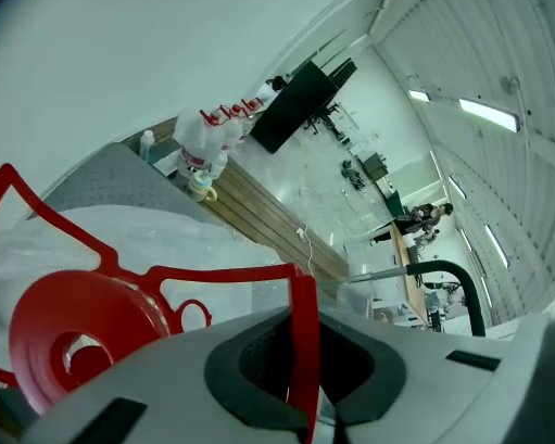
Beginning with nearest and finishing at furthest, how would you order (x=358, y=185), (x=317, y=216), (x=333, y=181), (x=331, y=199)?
(x=317, y=216) < (x=331, y=199) < (x=333, y=181) < (x=358, y=185)

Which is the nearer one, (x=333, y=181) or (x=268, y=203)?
(x=268, y=203)

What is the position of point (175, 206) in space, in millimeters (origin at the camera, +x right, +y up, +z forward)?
(-370, 57, 556)

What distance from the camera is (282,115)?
5.232 feet

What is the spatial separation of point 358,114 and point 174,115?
17.328ft

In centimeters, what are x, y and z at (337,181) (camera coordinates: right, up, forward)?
(116.0, 80.3, 304.7)

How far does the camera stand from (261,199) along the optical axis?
137.4 cm

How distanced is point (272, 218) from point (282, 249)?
10.52 inches

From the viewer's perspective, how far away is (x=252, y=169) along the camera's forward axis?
1609mm

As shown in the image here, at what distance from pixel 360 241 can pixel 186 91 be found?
2.861 metres

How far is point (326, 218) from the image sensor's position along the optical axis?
215.2 cm

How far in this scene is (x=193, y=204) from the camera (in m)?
0.610

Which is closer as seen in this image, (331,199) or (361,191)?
(331,199)

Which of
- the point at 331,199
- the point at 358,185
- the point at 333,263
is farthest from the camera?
the point at 358,185

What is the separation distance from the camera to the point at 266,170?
1748mm

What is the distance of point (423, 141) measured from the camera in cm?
386.0

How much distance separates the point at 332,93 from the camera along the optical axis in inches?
50.98

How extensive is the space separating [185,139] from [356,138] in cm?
538.1

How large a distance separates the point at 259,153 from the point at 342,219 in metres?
1.598

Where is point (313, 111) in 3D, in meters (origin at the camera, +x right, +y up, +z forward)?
(0.339, 1.130, 1.467)

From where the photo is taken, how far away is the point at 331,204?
8.007 ft

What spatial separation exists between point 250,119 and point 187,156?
23.28 inches
